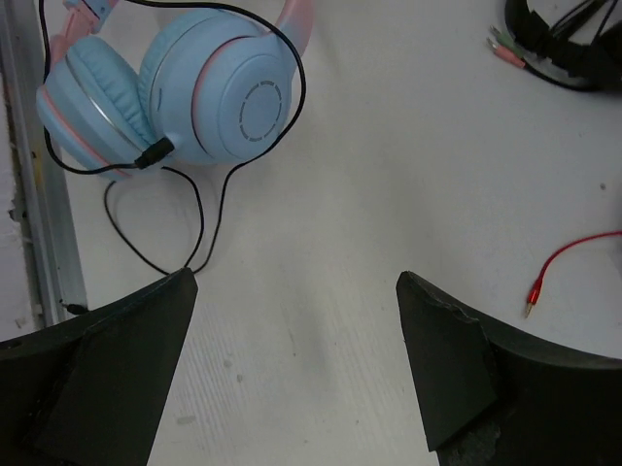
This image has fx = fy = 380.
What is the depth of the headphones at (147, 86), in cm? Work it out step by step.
Real size ~ 13.7 cm
Opposite edges: (42, 86), (291, 86)
Size in pixels = 291 - 42 = 249 px
Distance = focal length * real size / size in pixels = 380 * 13.7 / 249 = 20.9 cm
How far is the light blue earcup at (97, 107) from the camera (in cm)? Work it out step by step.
Real size ~ 6.4 cm
Opposite edges: (56, 66), (141, 151)
Size in pixels = sqrt((141 - 56)**2 + (151 - 66)**2) = 120 px
Distance = focal length * real size / size in pixels = 380 * 6.4 / 120 = 20.3 cm
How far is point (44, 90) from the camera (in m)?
0.207
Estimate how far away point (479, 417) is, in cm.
7.9
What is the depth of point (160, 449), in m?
0.293
